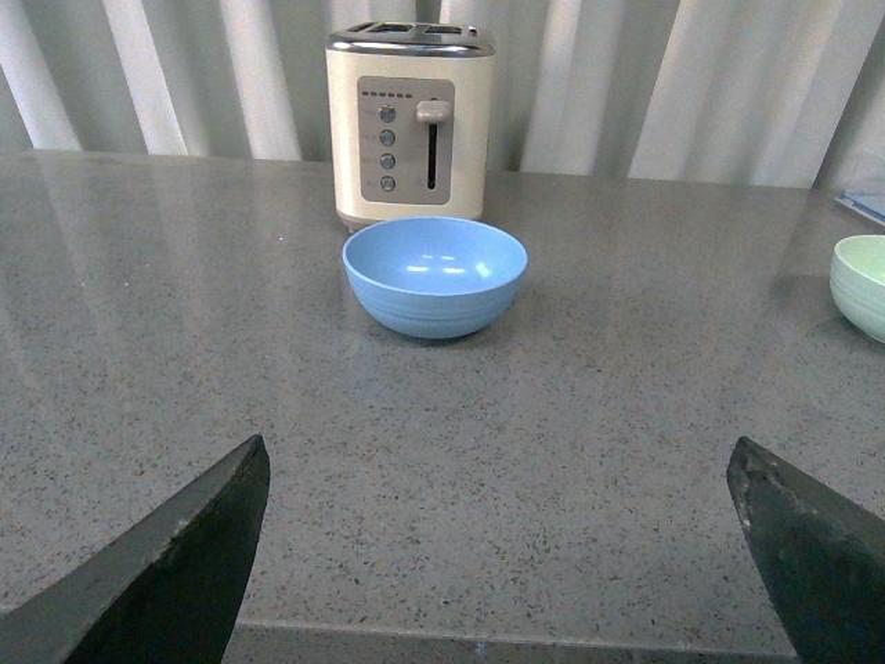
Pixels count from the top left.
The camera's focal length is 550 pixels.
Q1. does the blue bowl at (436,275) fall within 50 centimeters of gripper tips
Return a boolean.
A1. True

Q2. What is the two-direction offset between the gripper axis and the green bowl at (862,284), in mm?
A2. Right: 297 millimeters, down: 94 millimeters

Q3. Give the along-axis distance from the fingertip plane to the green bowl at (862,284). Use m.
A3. 0.287 meters

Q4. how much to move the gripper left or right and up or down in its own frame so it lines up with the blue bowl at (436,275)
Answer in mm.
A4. Left: 13 millimeters, down: 115 millimeters

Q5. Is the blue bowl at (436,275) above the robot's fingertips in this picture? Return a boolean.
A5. True

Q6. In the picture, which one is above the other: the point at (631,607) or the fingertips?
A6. The fingertips

